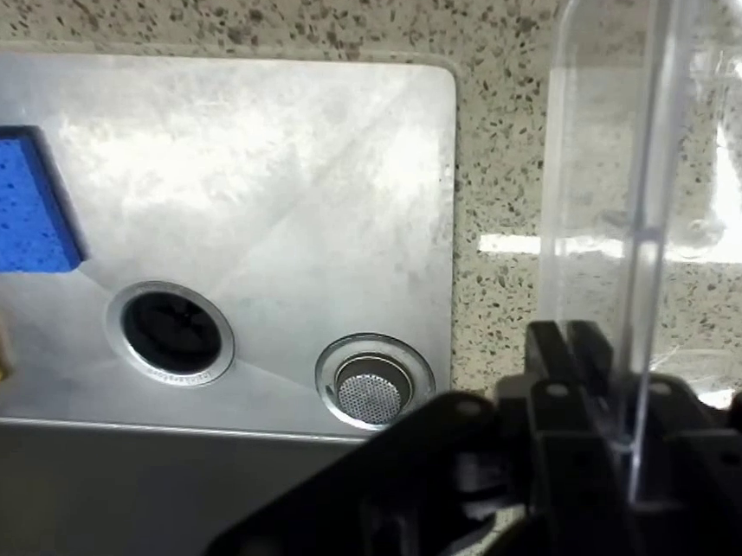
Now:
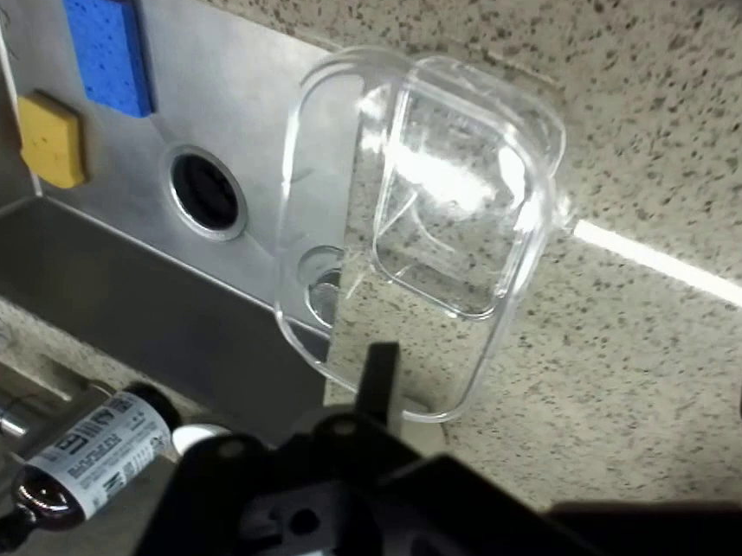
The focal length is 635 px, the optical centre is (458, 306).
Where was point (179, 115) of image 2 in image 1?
[119, 252]
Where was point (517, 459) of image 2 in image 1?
hidden
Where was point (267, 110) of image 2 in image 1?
[241, 205]
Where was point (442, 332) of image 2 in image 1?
hidden
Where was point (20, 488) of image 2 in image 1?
out of view
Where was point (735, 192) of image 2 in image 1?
out of view
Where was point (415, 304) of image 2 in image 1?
hidden
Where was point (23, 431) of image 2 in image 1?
out of view
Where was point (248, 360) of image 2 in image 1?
hidden
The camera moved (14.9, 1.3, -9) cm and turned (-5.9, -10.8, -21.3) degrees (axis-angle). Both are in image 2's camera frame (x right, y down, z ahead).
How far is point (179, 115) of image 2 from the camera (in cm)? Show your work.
Same point in image 1: (119, 252)
Lens distortion: small
Corrected for the turn = (119, 252) rotated by (5.9, 10.8, 21.3) degrees = (303, 100)
Disparity in x = 303 - 179 = 124 px
Pixels from centre = 303 - 458 = -155 px
Depth = (focal length * move right - pixels from centre * move ahead) / disparity = (635 * 14.9 - (-155) * (-9)) / 124 = (9461.5 - 1395) / 124 = 8066.5 / 124 = 65.1 cm
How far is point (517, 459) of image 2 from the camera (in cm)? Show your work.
Same point in image 1: hidden, so can't triangulate
Depth by eye: about 47.7 cm
